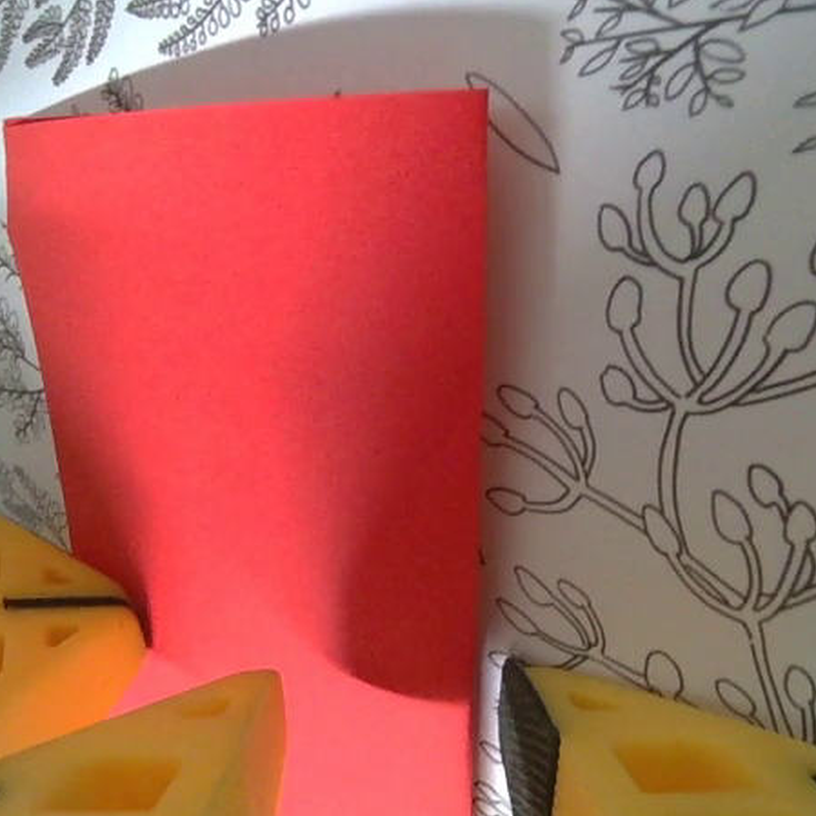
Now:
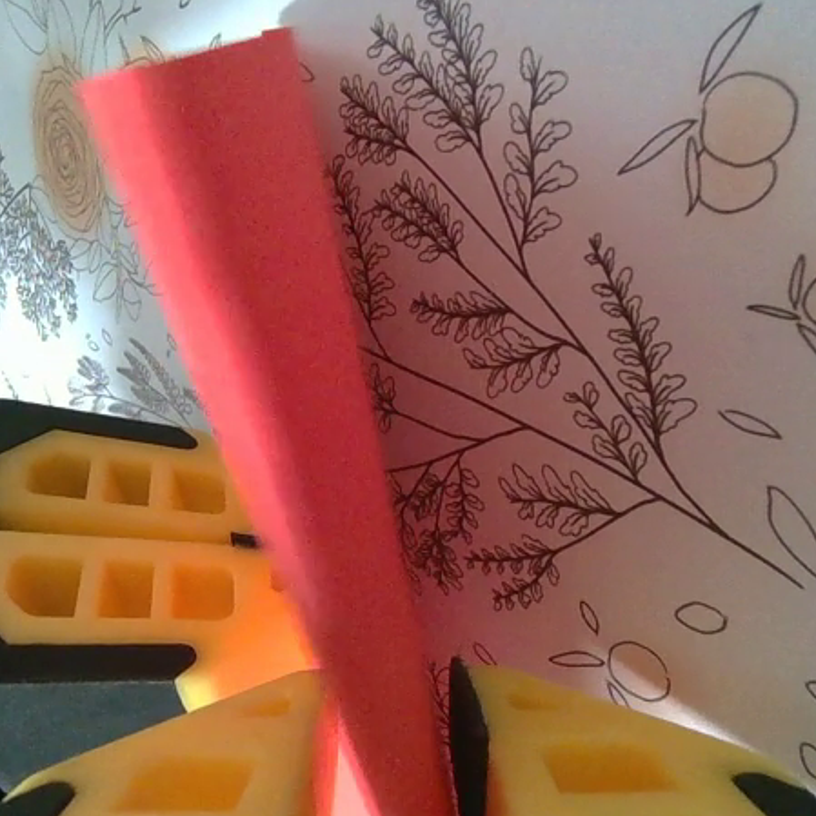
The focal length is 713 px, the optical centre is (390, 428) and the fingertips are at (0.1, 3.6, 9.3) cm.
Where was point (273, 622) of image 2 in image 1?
[45, 676]
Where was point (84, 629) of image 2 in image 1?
out of view
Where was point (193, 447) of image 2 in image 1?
out of view
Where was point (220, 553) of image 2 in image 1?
out of view
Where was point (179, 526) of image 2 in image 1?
out of view
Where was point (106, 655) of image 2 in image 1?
out of view
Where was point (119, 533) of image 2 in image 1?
out of view
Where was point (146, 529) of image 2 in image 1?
out of view
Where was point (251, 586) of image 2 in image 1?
[23, 644]
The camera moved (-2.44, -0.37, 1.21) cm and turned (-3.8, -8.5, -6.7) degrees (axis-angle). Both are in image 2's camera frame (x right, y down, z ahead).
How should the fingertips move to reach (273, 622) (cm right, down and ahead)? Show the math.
In image 1: (45, 676)
Lens distortion: small
With the camera's turn undone = (45, 676) rotated by (3.8, 8.5, 6.7) degrees = (151, 579)
Disparity in x = 151 - 273 = -122 px
Pixels from centre = 151 - 390 = -239 px
Depth = (focal length × move right - pixels from centre × move ahead) / disparity = (713 × (-2.44) - (-239) × 1.21) / (-122) = (-1739.72 - (-289.19)) / (-122) = -1450.53 / (-122) = 11.9 cm
Right of the camera = (x - centre x) × depth / focal length = (273 - 390) × 11.9 / 713 = -2.0 cm
Down from the camera = (y - centre y) × depth / focal length = (622 - 428) × 11.9 / 713 = 3.2 cm
From the fingertips = (right, down, depth) - fingertips = (-2.0, 3.2, 11.9) - (0.1, 3.6, 9.3) = (-2.1, -0.4, 2.6) cm
Would the fingertips close on that exact spot? no
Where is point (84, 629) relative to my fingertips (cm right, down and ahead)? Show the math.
In image 1: out of view, so can't triangulate
Depth ≈ 10.1 cm
Right of the camera = (x - centre x) × depth / focal length = (84 - 390) × 10.1 / 713 = -4.3 cm
Down from the camera = (y - centre y) × depth / focal length = (629 - 428) × 10.1 / 713 = 2.8 cm
From the fingertips = (right, down, depth) - fingertips = (-4.3, 2.8, 10.1) - (0.1, 3.6, 9.3) = (-4.4, -0.8, 0.8) cm
Would the fingertips close on that exact spot? maybe
